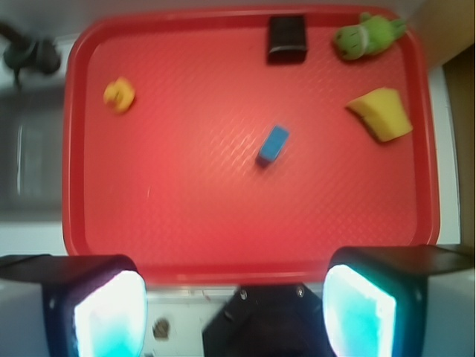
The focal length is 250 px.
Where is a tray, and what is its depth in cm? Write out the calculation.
Pixel: (82, 223)
Edges: (63, 152), (433, 139)
Span in the image = √((433 - 63)² + (152 - 139)²) = 370 px
Real span ≈ 41.9 cm
Depth = focal length × real span / span in the image = 250 × 41.9 / 370 = 28.3 cm
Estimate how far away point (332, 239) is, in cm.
26.6
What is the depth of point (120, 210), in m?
0.28
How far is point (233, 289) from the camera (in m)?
0.27
